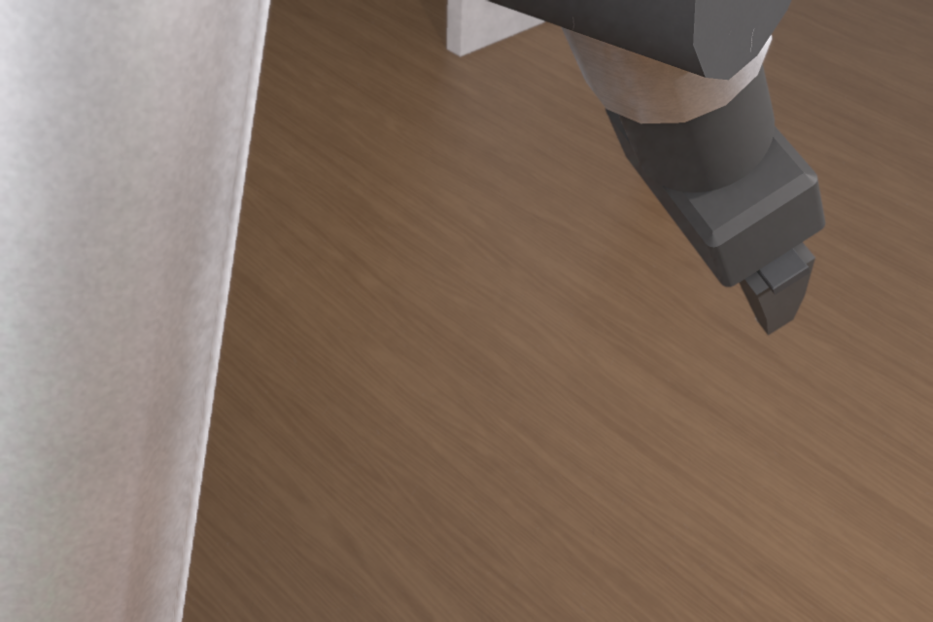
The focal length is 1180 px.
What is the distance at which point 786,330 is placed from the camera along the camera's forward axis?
197.3cm

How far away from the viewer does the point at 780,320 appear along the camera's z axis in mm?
515

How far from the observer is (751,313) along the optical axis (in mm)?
2005

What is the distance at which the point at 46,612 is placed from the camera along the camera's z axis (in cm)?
17.4

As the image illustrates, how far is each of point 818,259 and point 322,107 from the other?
1.063 m

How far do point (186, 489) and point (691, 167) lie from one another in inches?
10.15

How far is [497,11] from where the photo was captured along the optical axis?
268.0cm

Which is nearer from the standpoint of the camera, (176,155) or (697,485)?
(176,155)

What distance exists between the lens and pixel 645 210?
2.231 m

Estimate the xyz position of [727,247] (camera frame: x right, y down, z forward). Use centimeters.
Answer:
(9.2, -2.3, 41.6)

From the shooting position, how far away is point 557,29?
2.795 meters

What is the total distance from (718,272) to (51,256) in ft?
1.047

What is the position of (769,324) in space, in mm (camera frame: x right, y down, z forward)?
(130, 6, 506)

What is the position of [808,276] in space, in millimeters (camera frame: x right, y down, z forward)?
(135, -14, 464)

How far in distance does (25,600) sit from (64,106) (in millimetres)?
75

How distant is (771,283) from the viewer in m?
0.441

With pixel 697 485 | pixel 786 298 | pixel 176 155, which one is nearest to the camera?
pixel 176 155

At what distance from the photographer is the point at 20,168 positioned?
14.3cm

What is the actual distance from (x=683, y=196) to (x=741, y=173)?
0.074 feet

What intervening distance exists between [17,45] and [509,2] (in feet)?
0.695

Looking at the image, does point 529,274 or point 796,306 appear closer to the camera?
point 796,306

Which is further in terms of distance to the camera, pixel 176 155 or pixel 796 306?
pixel 796 306

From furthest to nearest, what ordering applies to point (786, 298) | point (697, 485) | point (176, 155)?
point (697, 485)
point (786, 298)
point (176, 155)
